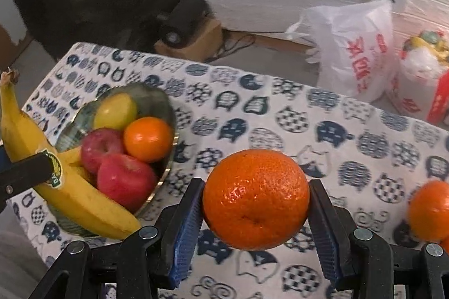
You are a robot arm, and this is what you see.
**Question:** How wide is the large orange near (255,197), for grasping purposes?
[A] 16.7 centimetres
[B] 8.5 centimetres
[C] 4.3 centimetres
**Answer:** [C]

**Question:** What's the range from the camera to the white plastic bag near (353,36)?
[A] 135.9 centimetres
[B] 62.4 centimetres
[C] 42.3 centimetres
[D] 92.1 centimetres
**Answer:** [B]

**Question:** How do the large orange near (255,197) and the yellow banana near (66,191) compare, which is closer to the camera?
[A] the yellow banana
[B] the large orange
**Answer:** [B]

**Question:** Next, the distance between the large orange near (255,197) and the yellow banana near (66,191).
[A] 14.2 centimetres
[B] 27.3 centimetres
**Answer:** [A]

